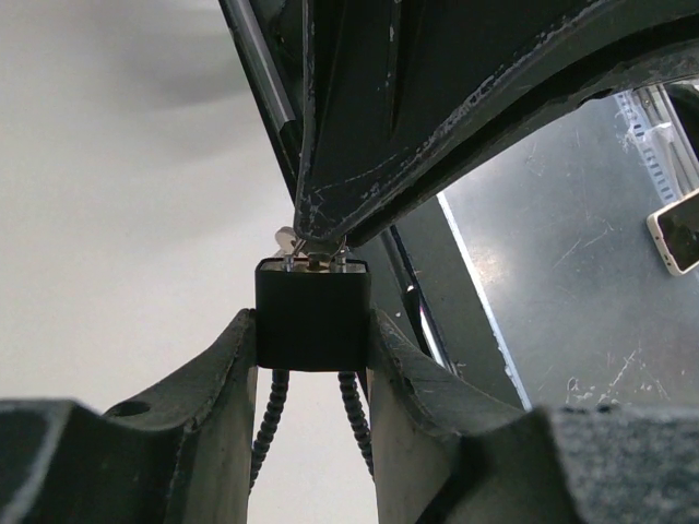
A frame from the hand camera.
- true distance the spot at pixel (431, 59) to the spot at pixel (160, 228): 10.9 inches
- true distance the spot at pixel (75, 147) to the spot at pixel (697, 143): 33.7 inches
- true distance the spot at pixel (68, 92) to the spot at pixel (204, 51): 4.4 inches
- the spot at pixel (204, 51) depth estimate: 14.9 inches
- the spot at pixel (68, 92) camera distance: 12.7 inches
